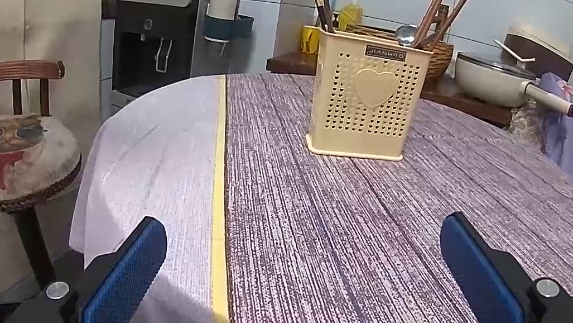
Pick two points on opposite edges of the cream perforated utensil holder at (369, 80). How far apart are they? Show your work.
Actual size ≈ 13.5 cm
Edges: (314, 91), (416, 104)
Apparent size = √((416 − 314)² + (104 − 91)²) = 103 px
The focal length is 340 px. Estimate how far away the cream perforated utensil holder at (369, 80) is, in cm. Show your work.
Distance = focal length × actual size / apparent size = 340 × 13.5 / 103 = 44.6 cm
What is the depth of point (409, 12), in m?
1.337
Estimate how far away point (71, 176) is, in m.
0.502
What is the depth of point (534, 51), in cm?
100.0
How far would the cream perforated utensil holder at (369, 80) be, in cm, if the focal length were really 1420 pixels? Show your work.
Distance = focal length × actual size / apparent size = 1420 × 13.5 / 103 = 186.1 cm
